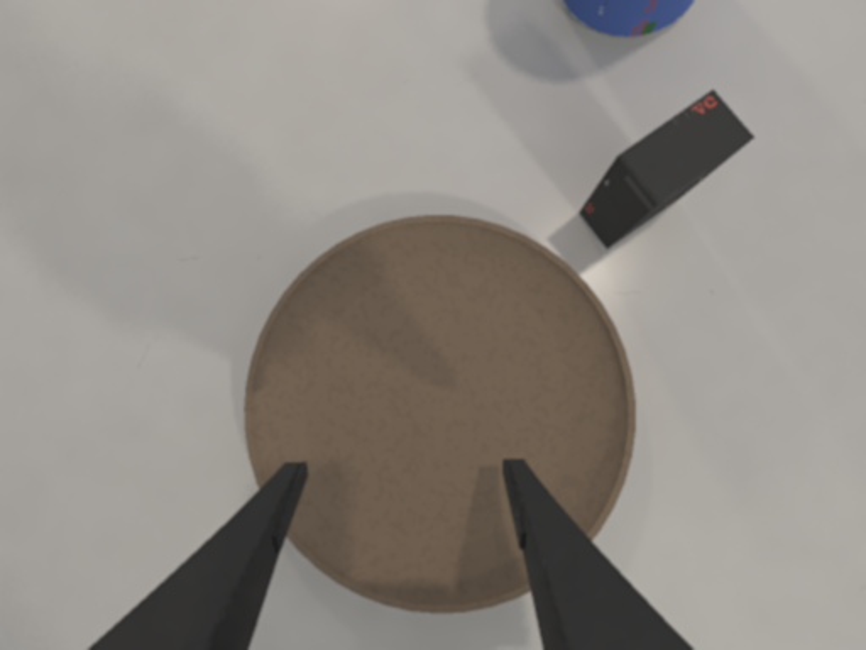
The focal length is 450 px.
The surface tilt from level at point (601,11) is 90 deg.
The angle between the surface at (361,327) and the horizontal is 0 deg.
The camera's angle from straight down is 7 deg.
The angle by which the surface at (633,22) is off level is 90 deg.
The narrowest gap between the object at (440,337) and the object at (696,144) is 20 mm.
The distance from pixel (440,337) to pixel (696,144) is 118 mm.
